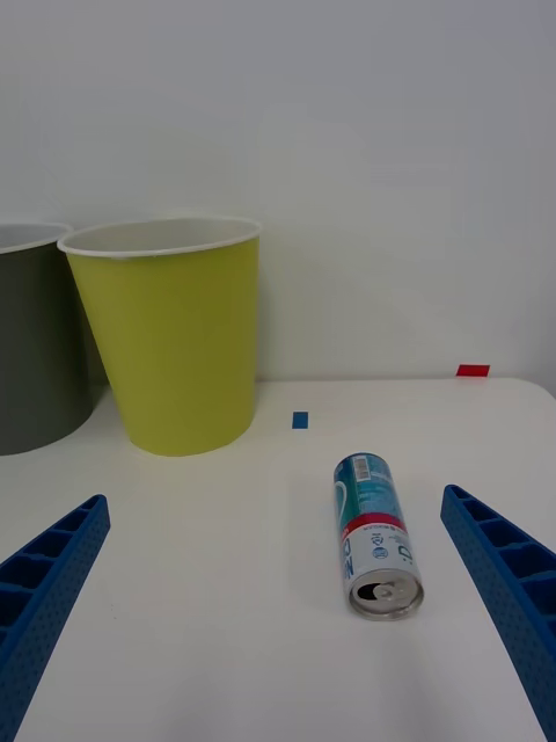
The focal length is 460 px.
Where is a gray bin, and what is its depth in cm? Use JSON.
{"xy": [43, 364], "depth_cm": 48.6}
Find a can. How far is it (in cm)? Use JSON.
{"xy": [379, 568], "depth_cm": 30.0}
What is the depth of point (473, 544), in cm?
12.0
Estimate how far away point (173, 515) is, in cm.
42.0
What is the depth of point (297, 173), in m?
0.53
